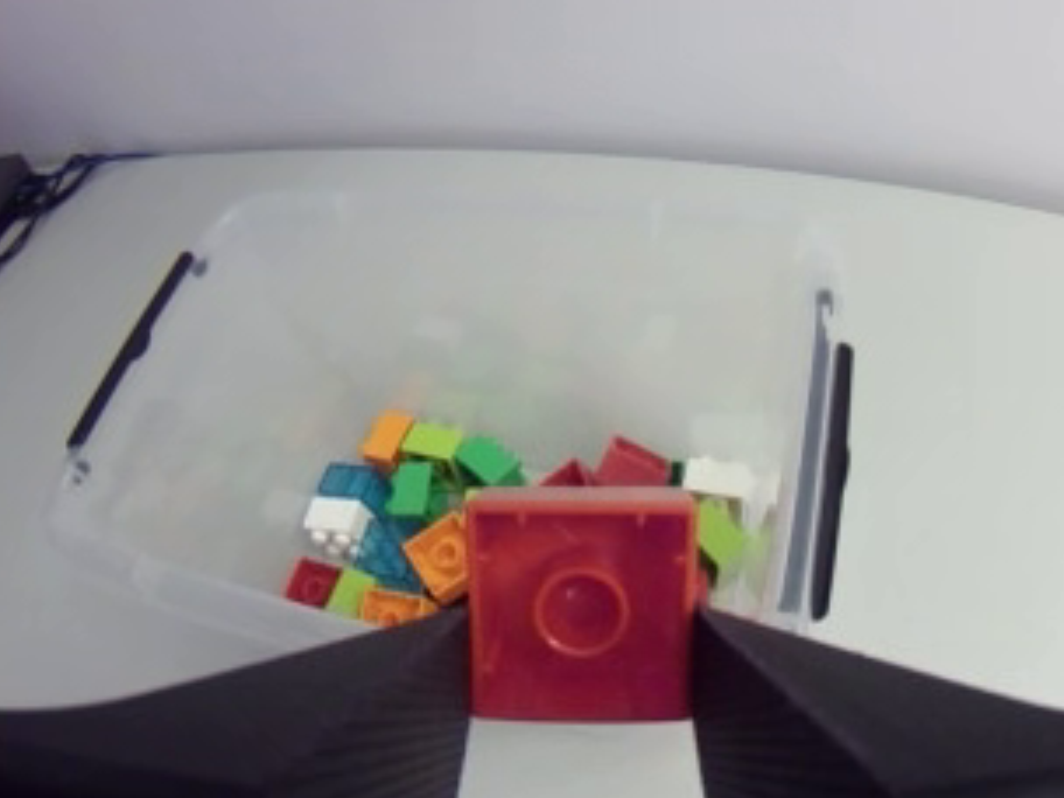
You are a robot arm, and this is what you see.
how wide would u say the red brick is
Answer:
33 millimeters
